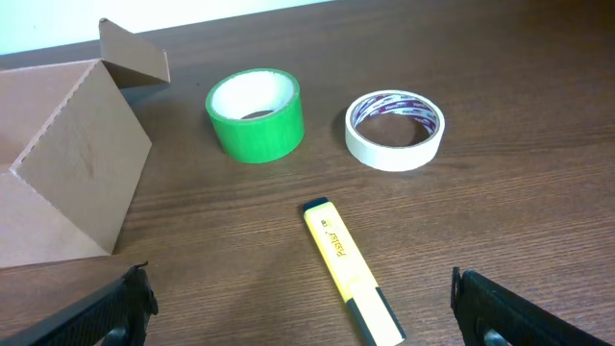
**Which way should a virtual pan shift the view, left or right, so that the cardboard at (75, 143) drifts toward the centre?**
left

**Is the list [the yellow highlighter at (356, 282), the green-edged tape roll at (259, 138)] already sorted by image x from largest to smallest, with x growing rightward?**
yes

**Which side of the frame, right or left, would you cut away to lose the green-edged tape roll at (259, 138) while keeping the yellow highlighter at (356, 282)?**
left

